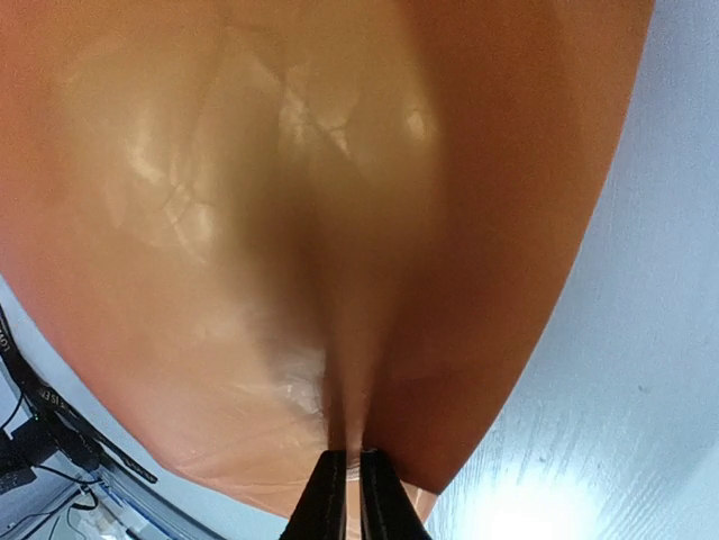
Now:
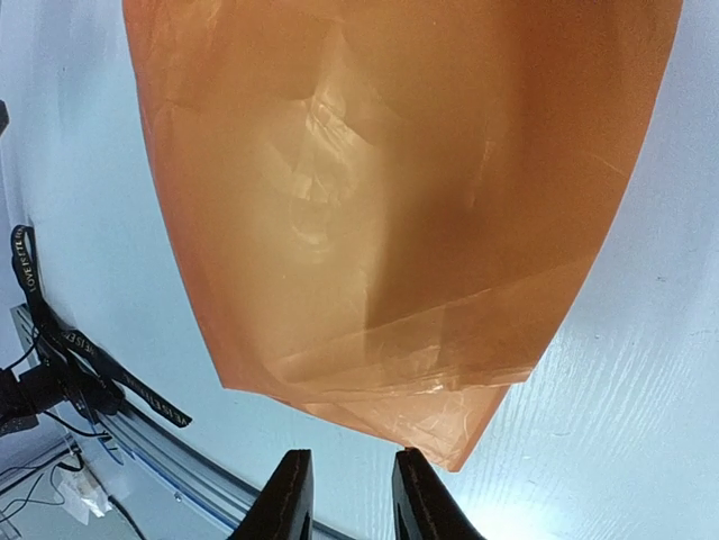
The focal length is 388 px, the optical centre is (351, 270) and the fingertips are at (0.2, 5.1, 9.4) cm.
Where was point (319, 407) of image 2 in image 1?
[242, 497]
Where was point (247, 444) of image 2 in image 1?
[209, 508]
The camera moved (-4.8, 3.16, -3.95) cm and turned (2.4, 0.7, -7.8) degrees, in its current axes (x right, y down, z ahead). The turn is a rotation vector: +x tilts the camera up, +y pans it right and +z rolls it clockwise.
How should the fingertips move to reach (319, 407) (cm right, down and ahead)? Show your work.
Same point in image 1: (242, 497)
Lens distortion: too large to triangulate
Estimated depth ≈ 18.5 cm
Right of the camera ≈ -1.6 cm
Down from the camera ≈ 6.8 cm
From the fingertips = (right, down, depth) − fingertips = (-1.6, 6.8, 18.5) − (0.2, 5.1, 9.4) = (-1.8, 1.7, 9.1) cm
Between the fingers? no
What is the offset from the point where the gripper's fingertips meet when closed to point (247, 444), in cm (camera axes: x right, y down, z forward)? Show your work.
Same point in image 1: (209, 508)
Lens distortion: too large to triangulate
Estimated depth ≈ 24.9 cm
Right of the camera ≈ -7.3 cm
Down from the camera ≈ 12.3 cm
From the fingertips = (right, down, depth) − fingertips = (-7.3, 12.3, 24.9) − (0.2, 5.1, 9.4) = (-7.5, 7.2, 15.5) cm
Between the fingers? no
